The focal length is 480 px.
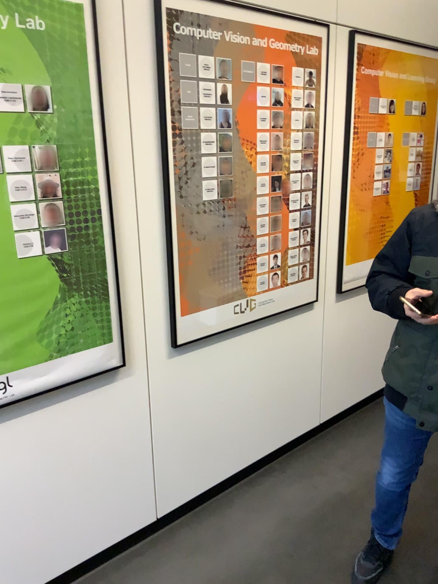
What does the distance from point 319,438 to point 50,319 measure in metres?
1.80

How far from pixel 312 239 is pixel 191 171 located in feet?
2.79

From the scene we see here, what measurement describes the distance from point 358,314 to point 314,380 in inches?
19.5

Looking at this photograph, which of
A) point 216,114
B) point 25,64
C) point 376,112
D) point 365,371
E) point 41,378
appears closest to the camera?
point 25,64

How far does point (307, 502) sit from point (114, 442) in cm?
101

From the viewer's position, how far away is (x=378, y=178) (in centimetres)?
266

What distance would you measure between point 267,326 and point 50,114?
52.7 inches

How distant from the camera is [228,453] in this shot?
234 cm

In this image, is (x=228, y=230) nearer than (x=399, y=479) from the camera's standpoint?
No

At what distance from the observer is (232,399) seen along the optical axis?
229 centimetres

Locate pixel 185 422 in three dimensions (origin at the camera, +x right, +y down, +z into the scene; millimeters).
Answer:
(-145, 595, 2115)

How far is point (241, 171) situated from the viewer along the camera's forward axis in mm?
2008

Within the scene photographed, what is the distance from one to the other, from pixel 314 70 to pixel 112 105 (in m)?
1.05

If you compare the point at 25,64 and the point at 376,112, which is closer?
the point at 25,64

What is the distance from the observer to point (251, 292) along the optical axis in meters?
2.18

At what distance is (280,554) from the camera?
2006mm

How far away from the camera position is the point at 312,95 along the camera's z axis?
2.20 metres

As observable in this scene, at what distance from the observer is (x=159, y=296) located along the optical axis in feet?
6.19

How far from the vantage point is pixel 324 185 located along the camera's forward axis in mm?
2410

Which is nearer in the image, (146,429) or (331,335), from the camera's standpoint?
(146,429)

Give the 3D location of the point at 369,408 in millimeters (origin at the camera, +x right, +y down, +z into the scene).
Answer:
(971, 787, 3109)

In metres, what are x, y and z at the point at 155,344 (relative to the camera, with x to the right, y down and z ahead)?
(-0.25, 0.23, 1.92)

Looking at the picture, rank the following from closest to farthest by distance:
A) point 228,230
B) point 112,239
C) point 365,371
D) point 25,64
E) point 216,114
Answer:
point 25,64, point 112,239, point 216,114, point 228,230, point 365,371
